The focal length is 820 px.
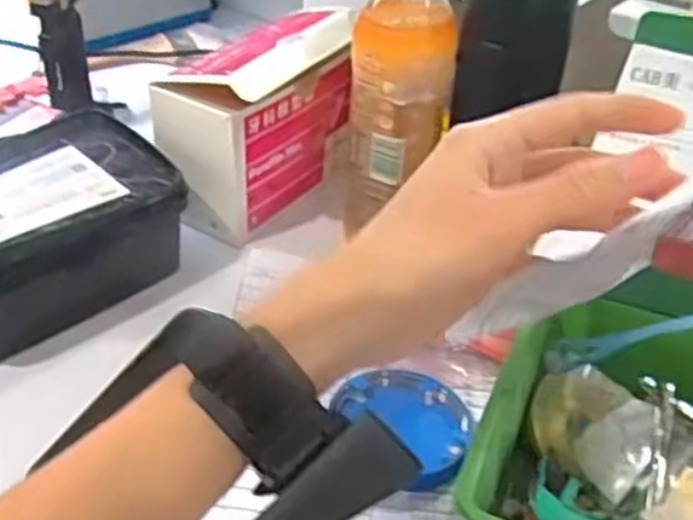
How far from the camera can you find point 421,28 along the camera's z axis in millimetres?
507

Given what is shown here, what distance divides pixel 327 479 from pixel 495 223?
0.110 metres

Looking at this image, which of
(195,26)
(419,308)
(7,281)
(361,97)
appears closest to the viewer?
(419,308)

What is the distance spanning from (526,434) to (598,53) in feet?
0.852

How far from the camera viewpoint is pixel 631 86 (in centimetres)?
45.0

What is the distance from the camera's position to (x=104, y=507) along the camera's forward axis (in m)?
0.272

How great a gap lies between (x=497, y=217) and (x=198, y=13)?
2.441 feet

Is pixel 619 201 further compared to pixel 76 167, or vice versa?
pixel 76 167

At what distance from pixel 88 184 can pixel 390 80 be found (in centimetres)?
20.7

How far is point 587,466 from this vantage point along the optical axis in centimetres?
42.3

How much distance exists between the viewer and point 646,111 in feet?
1.098

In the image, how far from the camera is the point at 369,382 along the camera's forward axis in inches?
19.12

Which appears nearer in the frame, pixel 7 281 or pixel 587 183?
pixel 587 183

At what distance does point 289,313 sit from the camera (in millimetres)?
294

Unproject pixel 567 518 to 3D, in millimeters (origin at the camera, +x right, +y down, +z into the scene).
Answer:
(101, 119, 388)

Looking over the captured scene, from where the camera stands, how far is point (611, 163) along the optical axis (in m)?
0.296

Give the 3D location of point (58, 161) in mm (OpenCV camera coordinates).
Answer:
(-198, -68, 553)

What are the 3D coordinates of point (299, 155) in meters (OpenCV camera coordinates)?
(-0.037, -0.080, 0.633)

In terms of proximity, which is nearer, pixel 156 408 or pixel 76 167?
pixel 156 408

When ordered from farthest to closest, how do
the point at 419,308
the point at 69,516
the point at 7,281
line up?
the point at 7,281 → the point at 419,308 → the point at 69,516

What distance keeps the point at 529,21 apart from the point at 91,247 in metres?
0.296

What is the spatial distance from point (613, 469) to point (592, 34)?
29.1 centimetres

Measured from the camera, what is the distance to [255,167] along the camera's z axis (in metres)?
0.590
